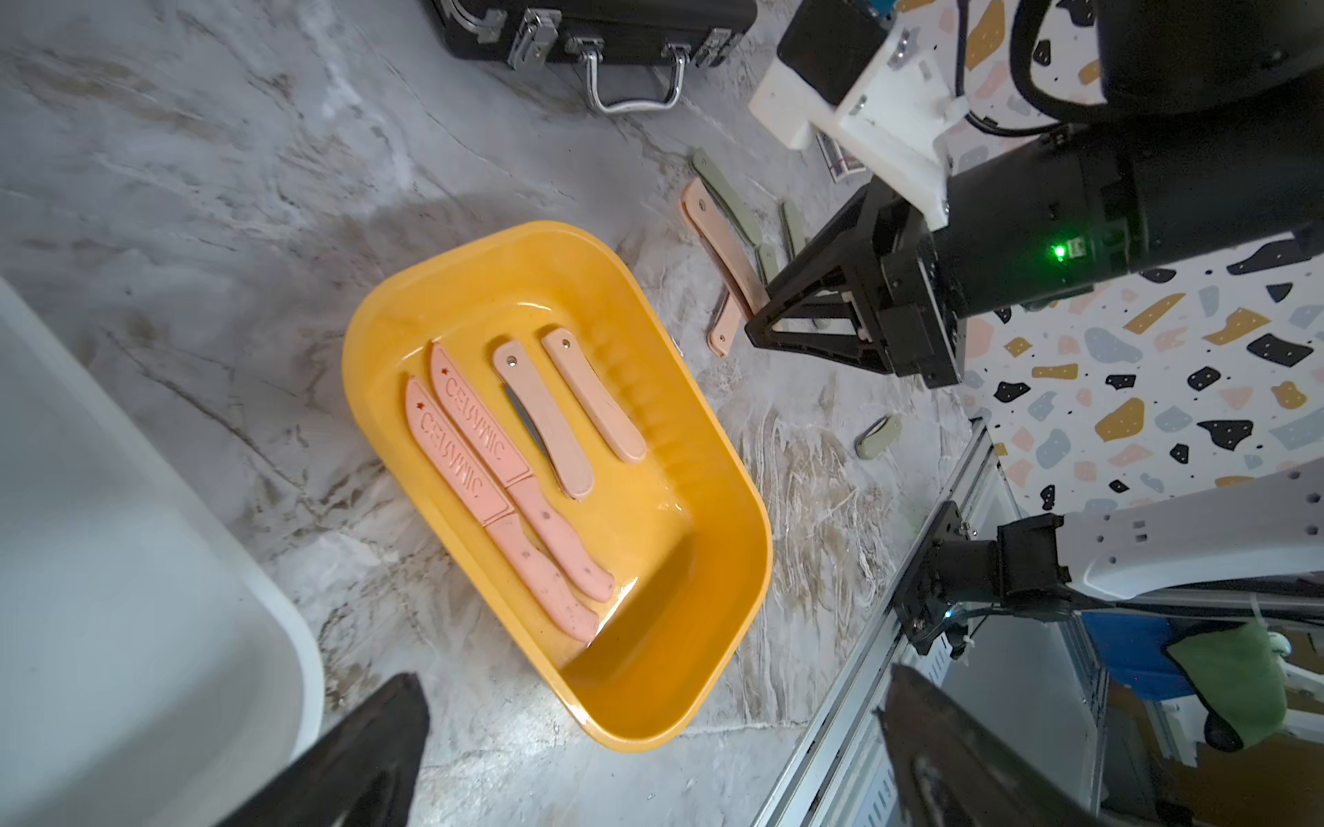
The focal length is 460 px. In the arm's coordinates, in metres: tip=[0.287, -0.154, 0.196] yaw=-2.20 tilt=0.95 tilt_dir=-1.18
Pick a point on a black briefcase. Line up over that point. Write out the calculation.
Black briefcase: at (641, 32)
Spot straight below the gripper: (443, 627)
Gap right in the picture ≈ 0.080 m
Gap up in the picture ≈ 0.391 m
Picture right, in the arm's axes = (cos(yaw), sin(yaw)) = (cos(-2.20), sin(-2.20)) = (-0.589, -0.808)
Picture up, in the arm's axes = (-sin(yaw), cos(yaw)) = (0.808, -0.589)
Move = gap right × picture right + gap up × picture up = 0.080 × (-0.589, -0.808) + 0.391 × (0.808, -0.589) = (0.269, -0.295) m
Goal = tip + move = (0.287, -0.154) + (0.269, -0.295) = (0.556, -0.449) m
Distance to move = √(0.269² + (-0.295)²) = 0.399 m
Lined up before the move (within 0.02 m)? 0.399 ≥ 0.02, so no
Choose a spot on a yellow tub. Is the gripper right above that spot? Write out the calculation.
Yellow tub: at (669, 521)
Spot straight below the gripper: (443, 627)
Gap right in the picture ≈ 0.143 m
Gap up in the picture ≈ 0.058 m
Picture right, in the arm's axes = (cos(yaw), sin(yaw)) = (cos(-2.20), sin(-2.20)) = (-0.589, -0.808)
Picture up, in the arm's axes = (-sin(yaw), cos(yaw)) = (0.808, -0.589)
Move = gap right × picture right + gap up × picture up = 0.143 × (-0.589, -0.808) + 0.058 × (0.808, -0.589) = (-0.037, -0.150) m
Goal = tip + move = (0.287, -0.154) + (-0.037, -0.150) = (0.250, -0.304) m
Distance to move = √((-0.037)² + (-0.150)²) = 0.154 m
Lined up (within 0.02 m)? 0.154 ≥ 0.02, so no
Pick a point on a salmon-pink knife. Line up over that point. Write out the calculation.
Salmon-pink knife: at (462, 403)
Spot straight below the gripper: (443, 627)
Gap right in the picture ≈ -0.007 m (measured parallel to the ground, though from here the point appears right of the landing spot)
Gap up in the picture ≈ 0.109 m
Picture right, in the arm's axes = (cos(yaw), sin(yaw)) = (cos(-2.20), sin(-2.20)) = (-0.589, -0.808)
Picture up, in the arm's axes = (-sin(yaw), cos(yaw)) = (0.808, -0.589)
Move = gap right × picture right + gap up × picture up = -0.007 × (-0.589, -0.808) + 0.109 × (0.808, -0.589) = (0.092, -0.059) m
Goal = tip + move = (0.287, -0.154) + (0.092, -0.059) = (0.379, -0.213) m
Distance to move = √(0.092² + (-0.059)²) = 0.109 m
Lined up before the move (within 0.02 m)? 0.109 ≥ 0.02, so no
